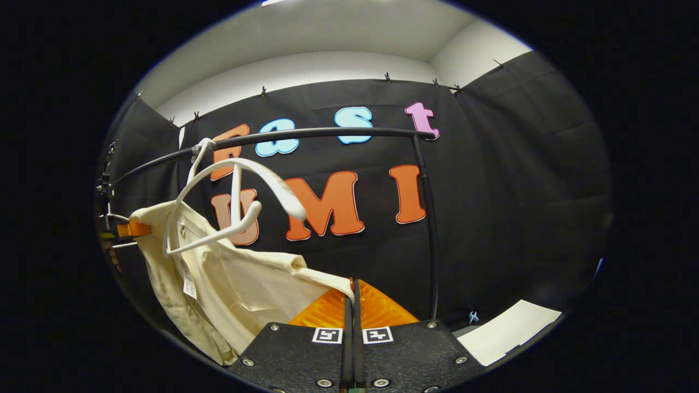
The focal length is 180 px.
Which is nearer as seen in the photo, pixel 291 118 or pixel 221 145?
pixel 221 145

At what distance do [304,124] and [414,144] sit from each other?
711 millimetres

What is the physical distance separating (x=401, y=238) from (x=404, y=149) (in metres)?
0.52

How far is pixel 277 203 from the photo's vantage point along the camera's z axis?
83.0 centimetres

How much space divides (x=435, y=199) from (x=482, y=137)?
61.5 centimetres

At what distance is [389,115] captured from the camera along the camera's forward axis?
85.5 centimetres

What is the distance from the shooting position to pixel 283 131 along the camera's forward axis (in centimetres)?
25.6

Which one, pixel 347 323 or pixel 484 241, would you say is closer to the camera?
pixel 347 323

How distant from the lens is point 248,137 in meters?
0.24

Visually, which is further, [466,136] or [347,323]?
[466,136]

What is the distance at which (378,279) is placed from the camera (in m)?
0.82

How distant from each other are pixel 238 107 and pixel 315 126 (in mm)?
585

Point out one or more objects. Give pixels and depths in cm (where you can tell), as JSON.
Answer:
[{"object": "rail", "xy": [306, 134], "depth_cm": 27.1}, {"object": "garment", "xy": [240, 284]}, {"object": "hanger", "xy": [235, 191]}]

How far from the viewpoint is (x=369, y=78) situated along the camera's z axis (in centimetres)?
90.7

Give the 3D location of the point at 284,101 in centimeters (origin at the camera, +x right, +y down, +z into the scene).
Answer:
(-40.7, -69.2, 85.2)

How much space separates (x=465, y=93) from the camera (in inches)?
33.52

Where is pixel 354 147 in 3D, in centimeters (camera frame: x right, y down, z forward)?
(1.8, -30.3, 83.4)

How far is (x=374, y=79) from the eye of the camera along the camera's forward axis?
34.55 inches
